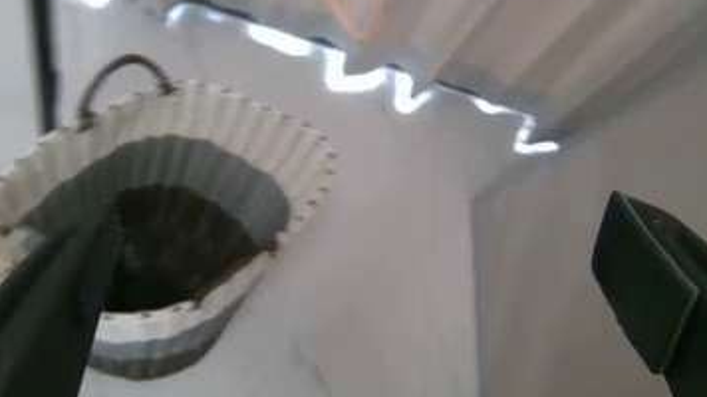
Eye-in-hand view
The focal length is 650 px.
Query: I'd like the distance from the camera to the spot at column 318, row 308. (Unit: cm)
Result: ~136.5cm
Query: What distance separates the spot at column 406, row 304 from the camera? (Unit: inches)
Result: ~57.4in
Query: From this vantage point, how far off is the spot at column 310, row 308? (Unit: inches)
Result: ~53.5in
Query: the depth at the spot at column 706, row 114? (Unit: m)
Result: ~1.148m
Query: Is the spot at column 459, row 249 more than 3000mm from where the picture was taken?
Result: no
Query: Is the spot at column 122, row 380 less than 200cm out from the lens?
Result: yes
